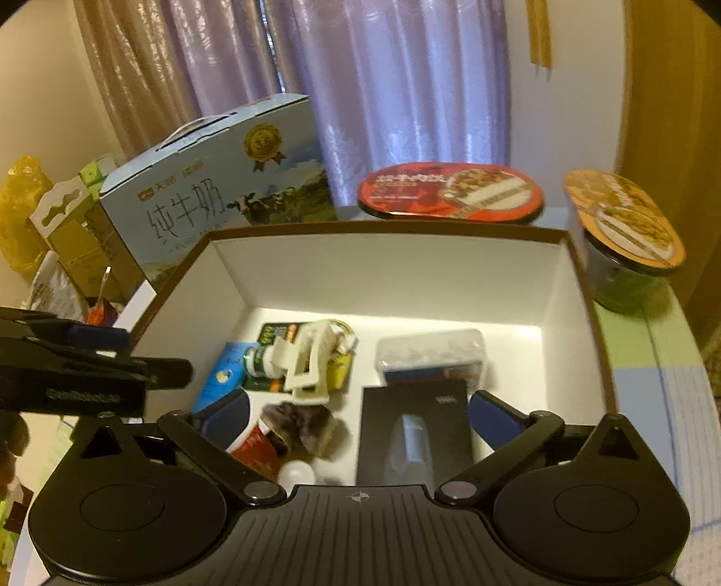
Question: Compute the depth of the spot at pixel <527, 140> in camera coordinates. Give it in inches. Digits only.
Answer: 33.0

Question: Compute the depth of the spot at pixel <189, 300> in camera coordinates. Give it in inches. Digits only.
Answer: 11.9

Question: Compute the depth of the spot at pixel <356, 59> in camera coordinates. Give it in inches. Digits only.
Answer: 38.8

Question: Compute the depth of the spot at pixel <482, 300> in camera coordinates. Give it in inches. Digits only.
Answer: 11.8

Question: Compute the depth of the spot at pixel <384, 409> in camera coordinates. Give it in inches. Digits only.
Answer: 9.3

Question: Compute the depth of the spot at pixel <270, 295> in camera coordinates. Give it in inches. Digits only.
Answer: 14.7

